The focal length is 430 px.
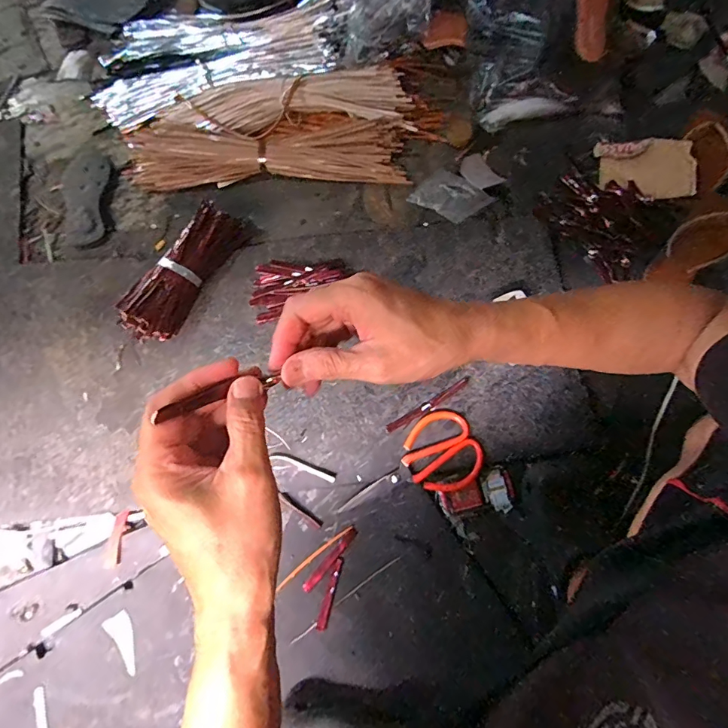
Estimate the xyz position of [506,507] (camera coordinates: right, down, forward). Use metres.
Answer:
(0.216, 0.214, 0.649)

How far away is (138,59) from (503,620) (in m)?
1.32

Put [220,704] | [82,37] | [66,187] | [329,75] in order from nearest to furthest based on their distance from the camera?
[220,704]
[329,75]
[66,187]
[82,37]

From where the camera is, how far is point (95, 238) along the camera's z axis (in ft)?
2.79

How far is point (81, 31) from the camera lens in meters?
1.07

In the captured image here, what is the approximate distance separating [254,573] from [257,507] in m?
0.03

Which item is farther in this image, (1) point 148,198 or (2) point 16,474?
(1) point 148,198

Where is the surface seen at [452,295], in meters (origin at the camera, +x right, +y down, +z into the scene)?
(0.157, -0.120, 0.736)

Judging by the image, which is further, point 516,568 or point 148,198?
point 148,198

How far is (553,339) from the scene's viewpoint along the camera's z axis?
1.018ft

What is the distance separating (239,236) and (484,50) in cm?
63.1

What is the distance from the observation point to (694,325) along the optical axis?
320 mm

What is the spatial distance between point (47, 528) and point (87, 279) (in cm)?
41.6

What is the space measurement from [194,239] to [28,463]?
434 mm

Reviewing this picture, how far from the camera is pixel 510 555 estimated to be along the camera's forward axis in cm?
63.0

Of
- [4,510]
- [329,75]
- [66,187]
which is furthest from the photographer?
[66,187]

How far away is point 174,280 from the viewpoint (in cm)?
73.0

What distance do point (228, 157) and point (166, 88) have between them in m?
0.24

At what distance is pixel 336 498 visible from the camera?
64.7cm

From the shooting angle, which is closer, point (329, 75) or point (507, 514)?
point (507, 514)

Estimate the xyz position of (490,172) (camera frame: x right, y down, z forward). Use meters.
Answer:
(0.254, -0.383, 0.827)

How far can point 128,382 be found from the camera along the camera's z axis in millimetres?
739

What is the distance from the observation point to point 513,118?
0.84 m
